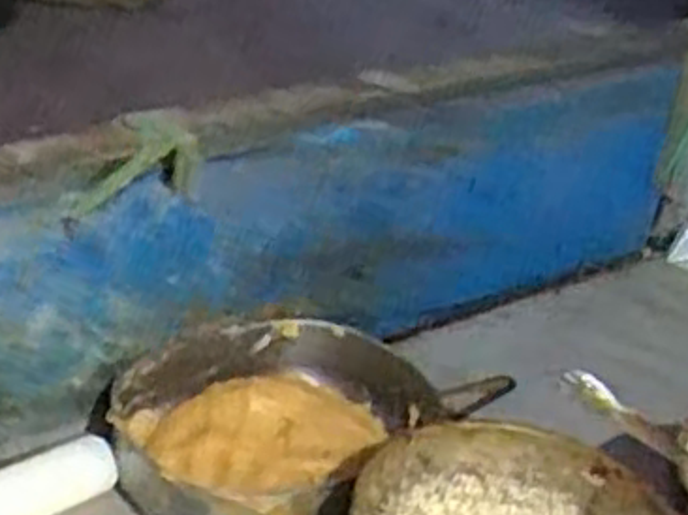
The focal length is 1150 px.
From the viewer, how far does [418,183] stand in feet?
2.309

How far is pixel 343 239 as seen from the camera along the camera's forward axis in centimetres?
69.6

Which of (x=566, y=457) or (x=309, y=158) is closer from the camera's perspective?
(x=566, y=457)

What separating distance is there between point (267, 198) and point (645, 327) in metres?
0.335

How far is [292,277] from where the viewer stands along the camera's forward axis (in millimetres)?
685

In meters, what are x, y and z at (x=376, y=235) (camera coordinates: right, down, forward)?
(0.020, -0.013, 0.706)

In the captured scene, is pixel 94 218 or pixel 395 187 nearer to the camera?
pixel 94 218

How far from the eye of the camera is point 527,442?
57.8 cm

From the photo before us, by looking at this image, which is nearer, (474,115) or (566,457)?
(566,457)

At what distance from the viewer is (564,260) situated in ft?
2.767

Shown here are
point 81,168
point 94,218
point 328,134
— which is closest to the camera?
point 81,168

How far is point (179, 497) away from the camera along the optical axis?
20.97 inches

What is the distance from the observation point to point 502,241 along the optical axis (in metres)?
0.776

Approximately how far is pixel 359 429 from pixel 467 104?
20.6cm

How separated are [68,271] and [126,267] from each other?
0.115ft

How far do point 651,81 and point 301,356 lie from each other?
1.100 ft

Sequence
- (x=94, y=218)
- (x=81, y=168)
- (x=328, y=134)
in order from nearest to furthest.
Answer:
(x=81, y=168), (x=94, y=218), (x=328, y=134)

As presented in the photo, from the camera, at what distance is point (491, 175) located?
2.411 ft

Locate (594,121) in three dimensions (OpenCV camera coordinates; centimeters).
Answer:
(17.3, -9.4, 80.2)

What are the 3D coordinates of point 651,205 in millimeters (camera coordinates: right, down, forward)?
(240, -40, 903)

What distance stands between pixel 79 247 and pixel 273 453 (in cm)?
14.4

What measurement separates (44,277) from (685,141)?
52.3 centimetres

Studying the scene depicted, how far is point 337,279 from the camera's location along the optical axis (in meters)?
0.704
